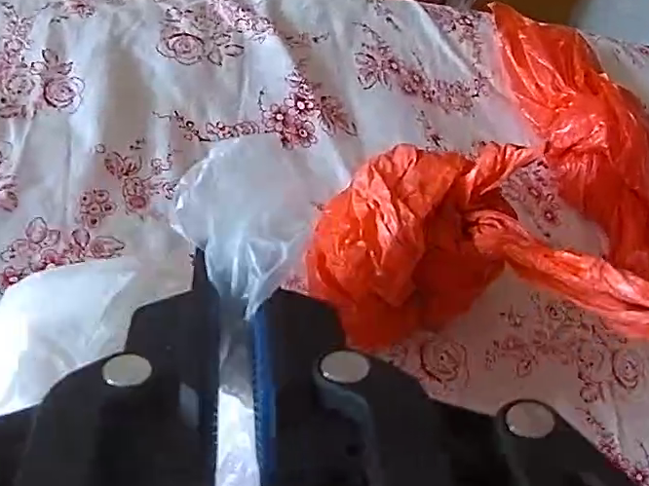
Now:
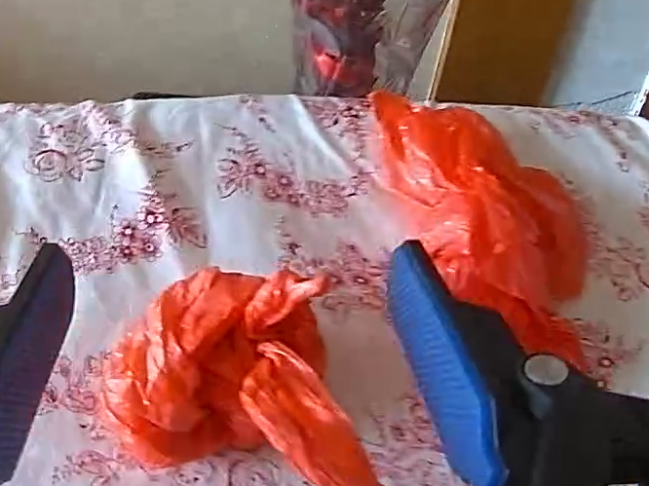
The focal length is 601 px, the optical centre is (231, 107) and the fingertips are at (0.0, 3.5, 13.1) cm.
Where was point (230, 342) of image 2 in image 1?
[443, 213]
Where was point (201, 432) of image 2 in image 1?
[405, 309]
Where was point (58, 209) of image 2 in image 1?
[202, 93]
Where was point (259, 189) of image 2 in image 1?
[396, 83]
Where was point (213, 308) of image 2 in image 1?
[435, 176]
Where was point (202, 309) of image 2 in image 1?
[419, 178]
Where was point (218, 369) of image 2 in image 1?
[436, 239]
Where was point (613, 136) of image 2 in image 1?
out of view
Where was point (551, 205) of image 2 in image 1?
[642, 121]
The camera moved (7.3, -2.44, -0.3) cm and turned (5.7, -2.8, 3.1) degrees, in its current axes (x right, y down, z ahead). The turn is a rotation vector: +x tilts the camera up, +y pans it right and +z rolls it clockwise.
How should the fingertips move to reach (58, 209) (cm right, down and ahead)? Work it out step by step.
In image 1: (202, 93)
Lens distortion: small
Without the rotation = (202, 93) rotated by (-5.7, 2.8, -3.1) degrees = (232, 154)
Parallax in x = 232 − 58 = 174 px
Pixels from centre = 232 − 231 = 1 px
Depth = (focal length × move right − pixels from centre × move ahead) ÷ parallax = (601 × 7.3 − 1 × (-0.3)) ÷ 174 = (4387.3 − (-0.3)) ÷ 174 = 4387.6 ÷ 174 = 25.2 cm
Right of the camera ≈ -7.6 cm
Down from the camera ≈ 4.5 cm
Offset = (right, down, depth) − fingertips = (-7.6, 4.5, 25.2) − (0.0, 3.5, 13.1) = (-7.6, 1.0, 12.1) cm
Would closing now pinch that exact spot? no
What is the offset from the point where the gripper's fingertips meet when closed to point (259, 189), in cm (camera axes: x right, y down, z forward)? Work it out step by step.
In image 1: (396, 83)
Lens distortion: small
Without the rotation = (396, 83) rotated by (-5.7, 2.8, -3.1) degrees = (428, 133)
Parallax in x = 428 − 259 = 169 px
Pixels from centre = 428 − 231 = 197 px
Depth = (focal length × move right − pixels from centre × move ahead) ÷ parallax = (601 × 7.3 − 197 × (-0.3)) ÷ 169 = (4387.3 − (-59.1)) ÷ 169 = 4446.4 ÷ 169 = 26.3 cm
Right of the camera = (x − centre x) × depth ÷ focal length = (259 − 231) × 26.3 ÷ 601 = 1.2 cm
Down from the camera = (y − centre y) × depth ÷ focal length = (189 − 107) × 26.3 ÷ 601 = 3.6 cm
Offset = (right, down, depth) − fingertips = (1.2, 3.6, 26.3) − (0.0, 3.5, 13.1) = (1.2, 0.1, 13.2) cm
Would closing now pinch that exact spot? no
